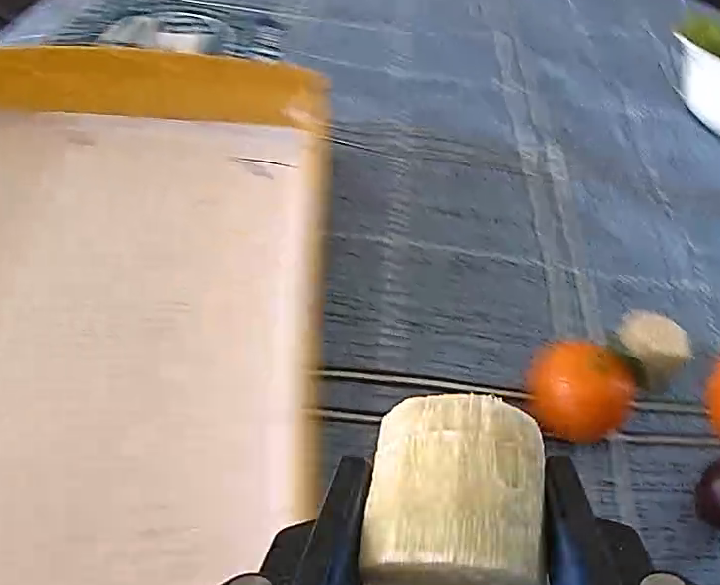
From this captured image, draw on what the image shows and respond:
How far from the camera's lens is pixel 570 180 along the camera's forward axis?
1.008ft

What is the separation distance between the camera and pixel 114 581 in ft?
0.494

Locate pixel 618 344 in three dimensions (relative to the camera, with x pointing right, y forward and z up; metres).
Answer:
(0.107, 0.236, -0.021)

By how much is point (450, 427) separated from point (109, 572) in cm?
11.9

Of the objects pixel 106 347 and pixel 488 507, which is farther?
pixel 106 347

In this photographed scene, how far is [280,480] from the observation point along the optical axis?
181 millimetres

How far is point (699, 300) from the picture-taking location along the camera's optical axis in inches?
10.24

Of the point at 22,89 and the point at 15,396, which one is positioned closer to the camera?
the point at 15,396

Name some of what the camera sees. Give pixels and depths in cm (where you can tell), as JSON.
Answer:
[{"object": "pale chunk", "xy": [453, 504], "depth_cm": 8.9}, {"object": "yellow tray", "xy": [301, 264]}]

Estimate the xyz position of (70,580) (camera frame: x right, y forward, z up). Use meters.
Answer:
(-0.087, 0.148, -0.081)

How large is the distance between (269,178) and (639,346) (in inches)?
6.90

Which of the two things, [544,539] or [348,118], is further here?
[348,118]

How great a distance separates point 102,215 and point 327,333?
11.2 cm

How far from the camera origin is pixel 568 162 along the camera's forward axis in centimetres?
31.8

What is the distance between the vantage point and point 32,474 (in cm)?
16.7

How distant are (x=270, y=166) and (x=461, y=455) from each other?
0.209m

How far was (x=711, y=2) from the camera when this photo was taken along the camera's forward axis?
1.241 metres

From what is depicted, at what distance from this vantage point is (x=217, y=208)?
0.835ft
